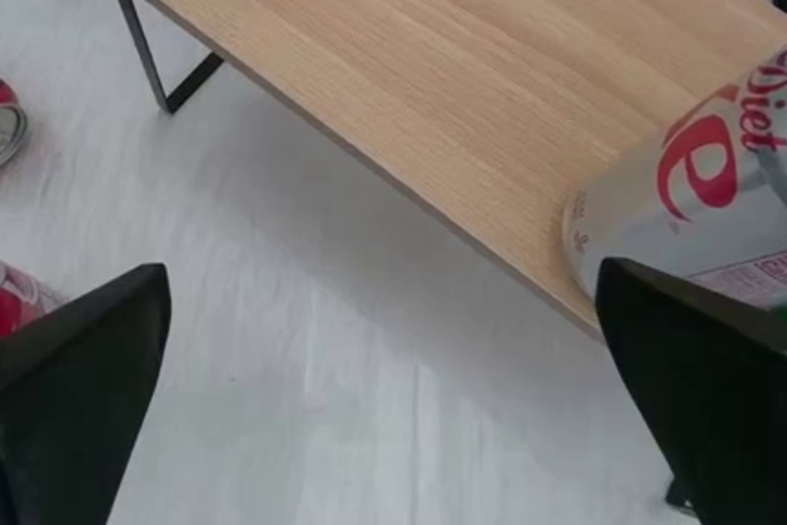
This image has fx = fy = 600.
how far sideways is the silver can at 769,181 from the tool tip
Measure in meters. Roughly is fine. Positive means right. 0.09
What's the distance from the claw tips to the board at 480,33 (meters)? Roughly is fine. 0.20
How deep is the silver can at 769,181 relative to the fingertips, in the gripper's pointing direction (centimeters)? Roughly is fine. 4
